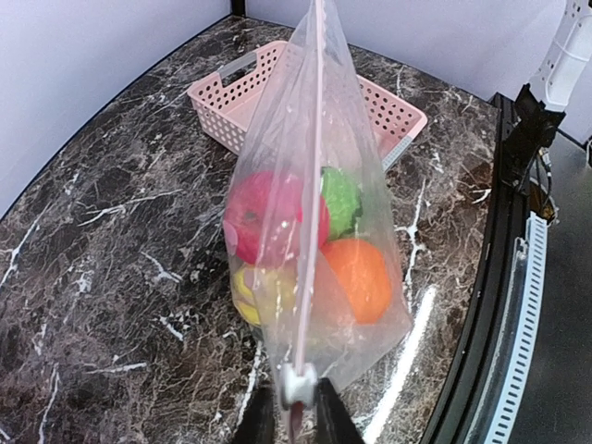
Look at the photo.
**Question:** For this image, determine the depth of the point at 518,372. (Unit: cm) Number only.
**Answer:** 31.2

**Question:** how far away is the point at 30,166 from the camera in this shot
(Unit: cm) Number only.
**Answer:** 44.2

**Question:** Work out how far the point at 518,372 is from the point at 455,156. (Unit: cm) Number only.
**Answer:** 35.8

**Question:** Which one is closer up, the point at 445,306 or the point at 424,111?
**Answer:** point at 445,306

